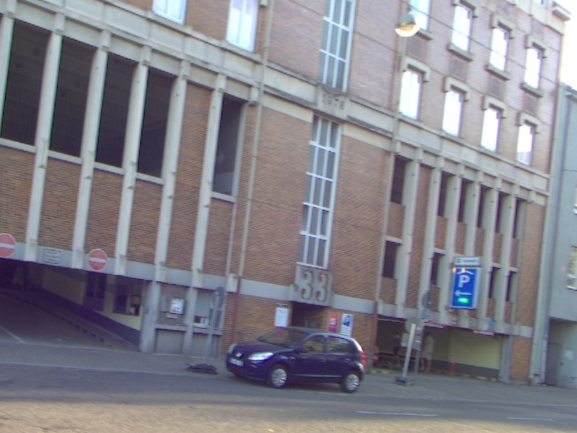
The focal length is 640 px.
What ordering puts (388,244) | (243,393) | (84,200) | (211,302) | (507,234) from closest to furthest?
(243,393), (84,200), (211,302), (388,244), (507,234)

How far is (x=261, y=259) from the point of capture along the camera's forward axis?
20.8 meters

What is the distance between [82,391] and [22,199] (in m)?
7.78

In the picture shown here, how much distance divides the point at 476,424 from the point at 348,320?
34.6ft

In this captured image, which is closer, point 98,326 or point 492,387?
point 98,326

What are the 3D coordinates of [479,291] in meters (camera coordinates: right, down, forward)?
(7.19, 2.86, 26.14)

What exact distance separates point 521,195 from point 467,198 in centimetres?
351

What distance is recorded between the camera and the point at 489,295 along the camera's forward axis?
94.6ft

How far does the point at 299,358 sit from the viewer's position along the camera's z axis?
637 inches

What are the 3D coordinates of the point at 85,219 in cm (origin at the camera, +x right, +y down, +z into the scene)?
(-544, 4, 1672)

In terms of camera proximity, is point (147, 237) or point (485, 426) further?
point (147, 237)

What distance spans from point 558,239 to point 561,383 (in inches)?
281

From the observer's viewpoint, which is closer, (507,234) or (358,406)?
(358,406)

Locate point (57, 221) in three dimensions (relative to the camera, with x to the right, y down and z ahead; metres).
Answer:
(-6.16, 0.09, 16.48)

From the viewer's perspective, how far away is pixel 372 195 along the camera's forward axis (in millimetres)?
24415

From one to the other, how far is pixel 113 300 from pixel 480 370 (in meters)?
19.0

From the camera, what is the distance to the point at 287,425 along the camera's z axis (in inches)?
361

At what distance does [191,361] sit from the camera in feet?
59.6

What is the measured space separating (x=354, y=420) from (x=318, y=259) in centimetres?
1209

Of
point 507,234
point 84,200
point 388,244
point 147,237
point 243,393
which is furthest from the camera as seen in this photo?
point 507,234

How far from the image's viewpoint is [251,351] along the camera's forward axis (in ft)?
52.2

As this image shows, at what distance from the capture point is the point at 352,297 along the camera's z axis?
77.1 feet

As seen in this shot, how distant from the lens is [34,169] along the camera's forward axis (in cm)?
1616
